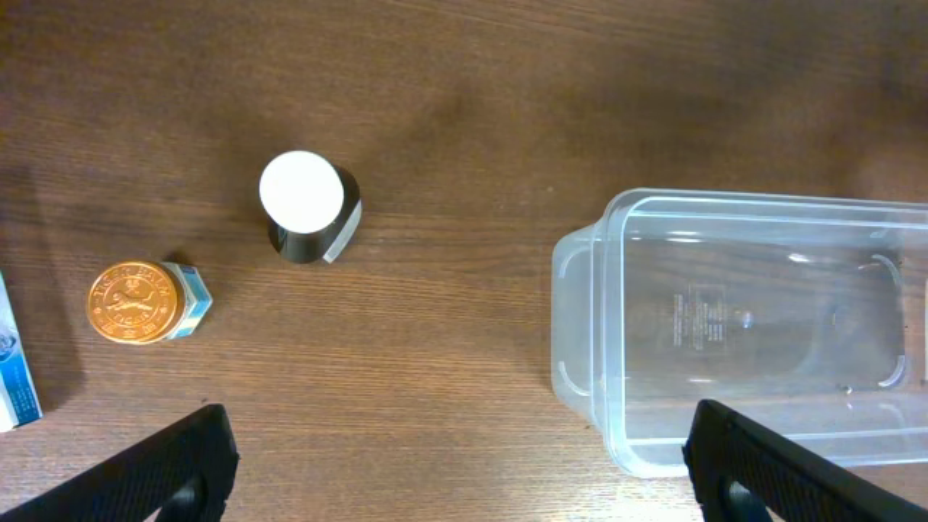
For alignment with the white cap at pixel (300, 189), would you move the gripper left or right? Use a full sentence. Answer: To bring the tool in line with the white cap at pixel (300, 189), nudge it left.
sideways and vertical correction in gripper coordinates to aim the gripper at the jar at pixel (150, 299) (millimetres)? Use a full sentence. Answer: The in-plane displacement from the gripper axis to the jar at pixel (150, 299) amounts to 146 millimeters to the left and 39 millimeters down.
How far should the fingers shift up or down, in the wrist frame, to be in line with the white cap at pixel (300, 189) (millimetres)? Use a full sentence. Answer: In the gripper frame, the vertical correction needed to align with the white cap at pixel (300, 189) is 19 millimeters up.
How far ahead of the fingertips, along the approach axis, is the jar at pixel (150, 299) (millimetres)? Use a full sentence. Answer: To be level with the jar at pixel (150, 299), the gripper must still advance 117 millimeters.
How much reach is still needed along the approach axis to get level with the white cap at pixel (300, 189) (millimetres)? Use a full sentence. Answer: The remaining forward travel before the fingers are even with the white cap at pixel (300, 189) is 101 millimeters.
